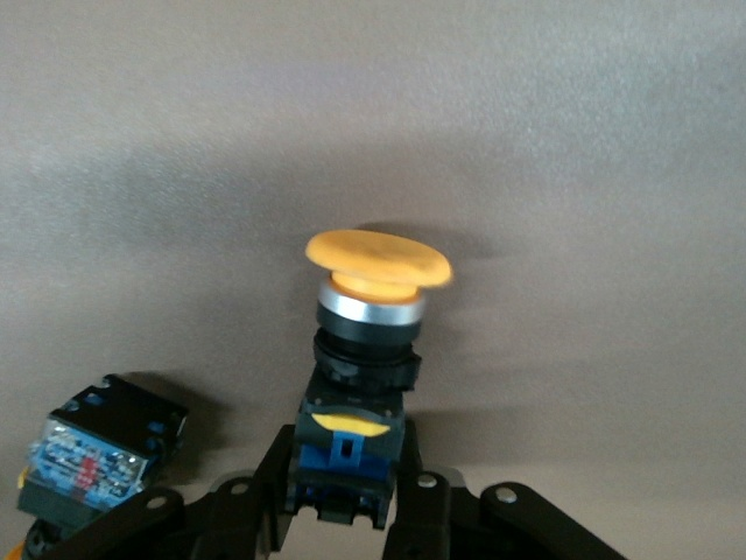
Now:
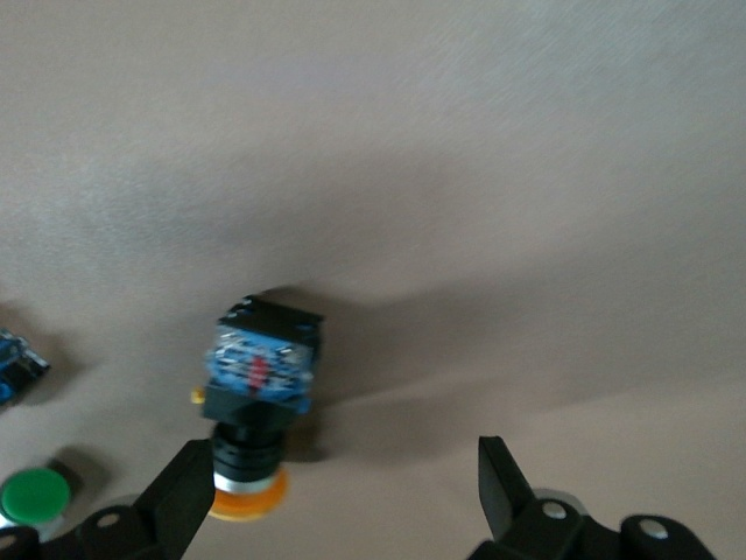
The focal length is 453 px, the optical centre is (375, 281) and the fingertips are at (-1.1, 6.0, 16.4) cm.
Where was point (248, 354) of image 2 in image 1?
[77, 454]
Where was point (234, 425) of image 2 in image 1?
[55, 524]
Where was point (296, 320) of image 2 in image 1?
[150, 415]
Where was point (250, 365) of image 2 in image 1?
[77, 466]
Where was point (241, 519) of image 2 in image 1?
out of view
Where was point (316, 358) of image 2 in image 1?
[163, 462]
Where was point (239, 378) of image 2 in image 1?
[64, 477]
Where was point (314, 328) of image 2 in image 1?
[167, 427]
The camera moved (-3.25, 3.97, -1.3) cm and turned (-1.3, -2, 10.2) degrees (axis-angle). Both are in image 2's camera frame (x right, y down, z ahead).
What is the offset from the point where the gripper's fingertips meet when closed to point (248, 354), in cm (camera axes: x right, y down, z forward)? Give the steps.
In image 1: (77, 454)
Lens distortion: small
Without the rotation = (77, 454) rotated by (1.3, 2, -10.2) degrees = (135, 486)
Shift in y = 486 - 354 = 132 px
Pixels from centre = 486 - 281 = 205 px
Depth = (focal length * move down - pixels from centre * move ahead) / shift = (453 * 3.97 - 205 * (-1.3)) / 132 = (1798.41 - (-266.5)) / 132 = 2064.91 / 132 = 15.6 cm
Right of the camera = (x - centre x) * depth / focal length = (248 - 375) * 15.6 / 453 = -4.4 cm
Down from the camera = (y - centre y) * depth / focal length = (354 - 281) * 15.6 / 453 = 2.5 cm
Offset = (right, down, depth) - fingertips = (-4.4, 2.5, 15.6) - (-1.1, 6.0, 16.4) = (-3.3, -3.5, -0.8) cm
Between the fingers? no
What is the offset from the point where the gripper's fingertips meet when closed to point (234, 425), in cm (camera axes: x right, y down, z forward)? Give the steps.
In image 1: (55, 524)
Lens distortion: small
Without the rotation = (55, 524) rotated by (1.3, 2, -10.2) degrees = (127, 555)
Shift in y = 555 - 425 = 130 px
Pixels from centre = 555 - 281 = 274 px
Depth = (focal length * move down - pixels from centre * move ahead) / shift = (453 * 3.97 - 274 * (-1.3)) / 130 = (1798.41 - (-356.2)) / 130 = 2154.61 / 130 = 16.6 cm
Right of the camera = (x - centre x) * depth / focal length = (234 - 375) * 16.6 / 453 = -5.2 cm
Down from the camera = (y - centre y) * depth / focal length = (425 - 281) * 16.6 / 453 = 5.3 cm
Offset = (right, down, depth) - fingertips = (-5.2, 5.3, 16.6) - (-1.1, 6.0, 16.4) = (-4.1, -0.7, 0.2) cm
Between the fingers? maybe
